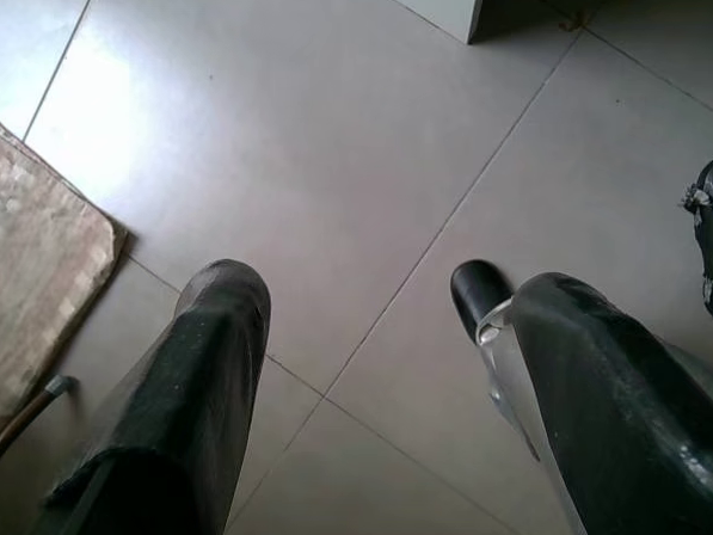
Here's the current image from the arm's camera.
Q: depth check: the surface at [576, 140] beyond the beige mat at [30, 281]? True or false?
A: false
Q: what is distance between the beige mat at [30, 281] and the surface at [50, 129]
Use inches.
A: roughly 9.1 in
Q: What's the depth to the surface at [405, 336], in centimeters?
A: 67.7 cm.
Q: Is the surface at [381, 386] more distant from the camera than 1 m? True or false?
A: false
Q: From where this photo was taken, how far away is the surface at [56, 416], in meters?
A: About 0.790 m.
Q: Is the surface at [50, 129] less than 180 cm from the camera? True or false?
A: true
